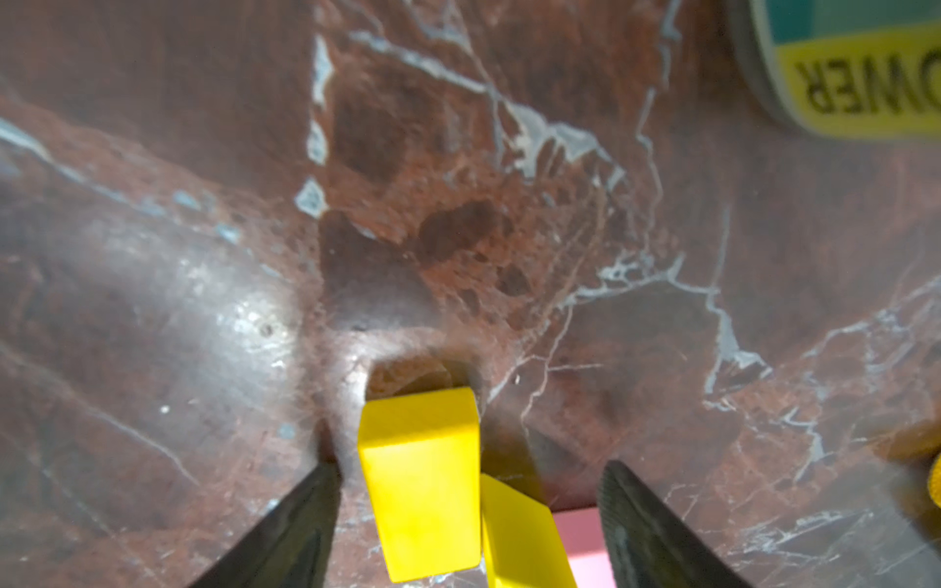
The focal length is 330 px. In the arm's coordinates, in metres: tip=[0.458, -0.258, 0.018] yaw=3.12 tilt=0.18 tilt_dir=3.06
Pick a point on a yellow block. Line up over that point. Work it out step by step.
Yellow block: pixel (423, 483)
Spot straight below the gripper: (469, 479)
Error right in the image: about -0.013 m
Error up in the image: about 0.011 m
Image right, in the arm's axes = (cos(yaw), sin(yaw)) = (cos(3.12), sin(3.12)) = (-1.000, 0.022)
Image up, in the arm's axes = (-sin(yaw), cos(yaw)) = (-0.022, -1.000)
Move = error right * image right + error up * image up = -0.013 * (-1.000, 0.022) + 0.011 * (-0.022, -1.000) = (0.013, -0.011) m
New position = tip + move = (0.458, -0.258) + (0.013, -0.011) = (0.471, -0.269) m
Length of the move = sqrt(0.013^2 + (-0.011)^2) = 0.017 m
Lined up before the move (within 0.02 m)? 0.017 < 0.02, so yes
